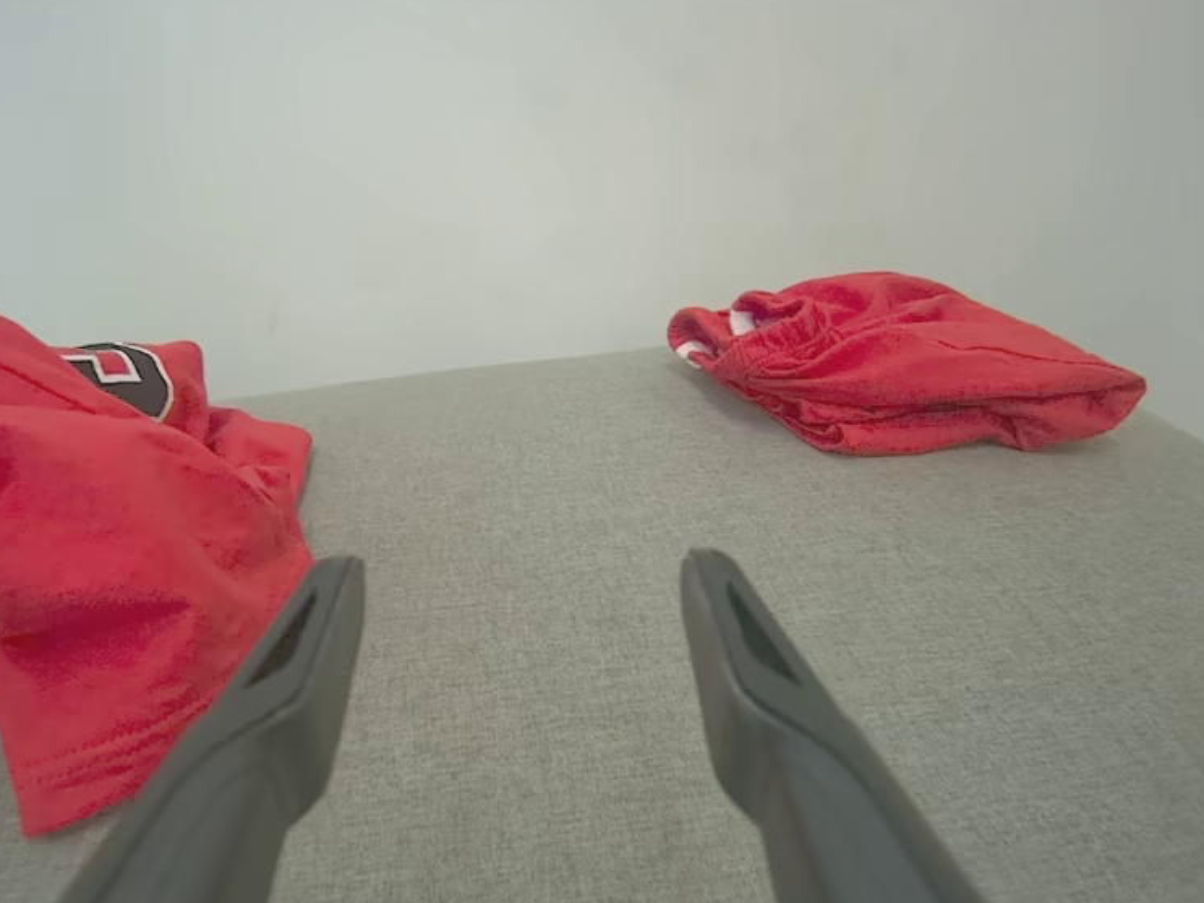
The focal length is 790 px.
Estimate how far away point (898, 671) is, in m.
0.23
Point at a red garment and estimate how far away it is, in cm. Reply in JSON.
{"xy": [892, 367], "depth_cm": 32.5}
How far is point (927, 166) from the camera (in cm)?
59.2
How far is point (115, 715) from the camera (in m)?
0.20
